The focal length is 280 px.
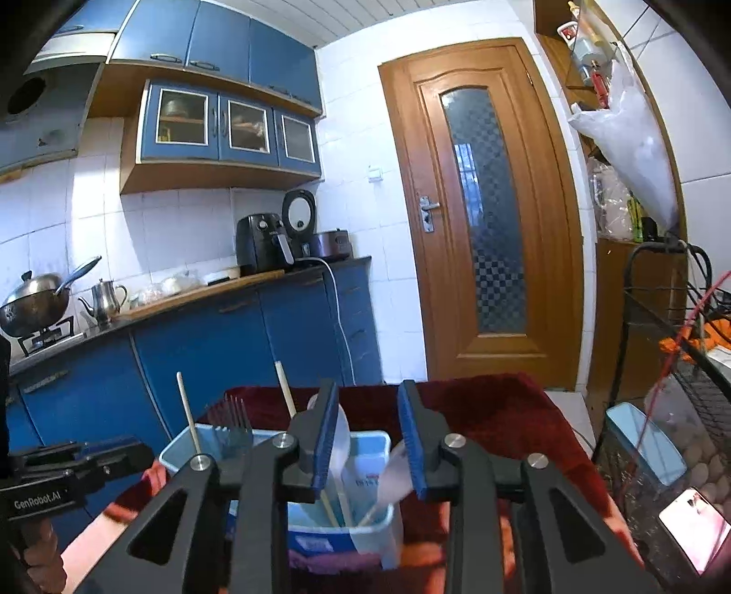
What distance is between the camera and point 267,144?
44.18 inches

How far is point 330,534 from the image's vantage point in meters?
0.118

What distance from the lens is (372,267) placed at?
1551mm

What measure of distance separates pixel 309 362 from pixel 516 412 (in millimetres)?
926

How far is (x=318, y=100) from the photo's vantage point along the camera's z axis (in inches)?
51.87

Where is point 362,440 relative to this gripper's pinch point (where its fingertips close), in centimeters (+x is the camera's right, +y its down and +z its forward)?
(-0.4, 5.0, 5.6)

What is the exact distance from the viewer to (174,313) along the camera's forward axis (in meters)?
0.633

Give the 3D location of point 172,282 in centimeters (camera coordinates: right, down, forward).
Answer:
(-73.3, -13.4, 87.0)

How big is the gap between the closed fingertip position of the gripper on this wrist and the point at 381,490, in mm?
82

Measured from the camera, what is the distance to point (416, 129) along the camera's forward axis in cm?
117.6

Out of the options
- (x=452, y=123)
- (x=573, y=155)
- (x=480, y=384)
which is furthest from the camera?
(x=452, y=123)

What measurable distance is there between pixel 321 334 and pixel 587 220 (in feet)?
4.410

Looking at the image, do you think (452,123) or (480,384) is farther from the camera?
(452,123)

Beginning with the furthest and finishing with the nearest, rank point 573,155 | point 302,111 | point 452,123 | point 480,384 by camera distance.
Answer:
point 302,111 → point 452,123 → point 573,155 → point 480,384

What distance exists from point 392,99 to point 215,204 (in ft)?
3.584

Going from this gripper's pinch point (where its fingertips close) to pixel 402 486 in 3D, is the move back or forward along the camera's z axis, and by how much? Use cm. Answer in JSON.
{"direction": "forward", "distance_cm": 2.6}

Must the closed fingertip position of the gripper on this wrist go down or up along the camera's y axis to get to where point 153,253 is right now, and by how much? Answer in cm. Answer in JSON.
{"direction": "up", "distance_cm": 31.8}

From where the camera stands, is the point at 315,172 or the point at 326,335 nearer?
the point at 326,335

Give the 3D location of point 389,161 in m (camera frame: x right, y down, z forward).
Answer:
(0.124, -0.824, 1.317)

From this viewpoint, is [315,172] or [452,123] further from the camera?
[315,172]

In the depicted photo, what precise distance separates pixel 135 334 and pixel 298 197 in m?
1.172

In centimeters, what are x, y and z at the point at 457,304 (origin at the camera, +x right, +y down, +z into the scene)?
(45.7, -6.3, 135.8)

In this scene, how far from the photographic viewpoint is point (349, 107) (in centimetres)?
130.8

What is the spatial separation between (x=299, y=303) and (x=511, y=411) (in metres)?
0.909

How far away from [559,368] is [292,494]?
4.974 feet

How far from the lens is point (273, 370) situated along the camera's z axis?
96.0 cm

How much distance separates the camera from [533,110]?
0.879m
